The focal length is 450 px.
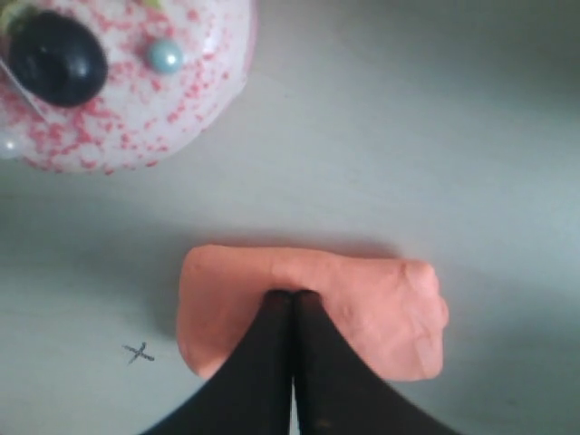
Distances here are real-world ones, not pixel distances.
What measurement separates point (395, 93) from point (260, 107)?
1.39 inches

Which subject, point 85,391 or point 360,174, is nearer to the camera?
point 360,174

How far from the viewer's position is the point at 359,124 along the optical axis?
11.8cm

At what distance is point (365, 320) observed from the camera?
11.9 cm

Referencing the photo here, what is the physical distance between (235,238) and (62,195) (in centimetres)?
5.1

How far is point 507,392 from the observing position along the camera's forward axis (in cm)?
14.0

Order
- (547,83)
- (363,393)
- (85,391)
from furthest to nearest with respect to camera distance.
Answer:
1. (85,391)
2. (547,83)
3. (363,393)

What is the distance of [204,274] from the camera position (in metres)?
0.12

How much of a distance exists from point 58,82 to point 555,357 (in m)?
0.15

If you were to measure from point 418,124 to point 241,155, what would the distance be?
0.05m

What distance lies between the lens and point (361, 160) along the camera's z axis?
121 millimetres

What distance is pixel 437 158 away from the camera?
120 millimetres

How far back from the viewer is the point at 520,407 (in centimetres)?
14.1

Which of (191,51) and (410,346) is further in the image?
(410,346)

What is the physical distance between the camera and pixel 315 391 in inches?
2.83

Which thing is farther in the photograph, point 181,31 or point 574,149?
point 574,149

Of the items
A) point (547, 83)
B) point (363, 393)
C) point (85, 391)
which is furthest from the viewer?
point (85, 391)

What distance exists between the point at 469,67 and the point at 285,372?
85 millimetres

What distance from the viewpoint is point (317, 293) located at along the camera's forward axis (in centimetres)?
11.8

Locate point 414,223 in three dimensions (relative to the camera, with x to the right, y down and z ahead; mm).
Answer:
(35, 6, 125)

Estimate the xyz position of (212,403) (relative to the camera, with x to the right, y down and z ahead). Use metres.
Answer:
(-0.012, 0.031, 0.068)

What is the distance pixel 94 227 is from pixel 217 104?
65 millimetres

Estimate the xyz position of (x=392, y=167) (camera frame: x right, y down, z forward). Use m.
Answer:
(0.028, -0.009, 0.121)
